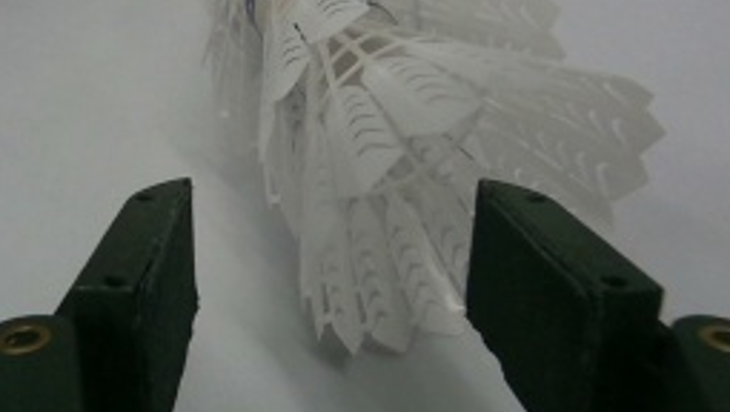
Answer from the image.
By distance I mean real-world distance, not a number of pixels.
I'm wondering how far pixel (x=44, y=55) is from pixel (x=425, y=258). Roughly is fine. ~5 inches
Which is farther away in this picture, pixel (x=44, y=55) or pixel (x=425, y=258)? Pixel (x=44, y=55)
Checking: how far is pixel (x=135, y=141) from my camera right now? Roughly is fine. ~6 inches
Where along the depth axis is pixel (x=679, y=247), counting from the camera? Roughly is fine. ~6 inches
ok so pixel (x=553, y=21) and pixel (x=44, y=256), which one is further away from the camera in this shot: Pixel (x=553, y=21)
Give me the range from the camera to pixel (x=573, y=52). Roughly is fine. ~7 inches
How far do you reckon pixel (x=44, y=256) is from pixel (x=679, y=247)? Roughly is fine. ~6 inches
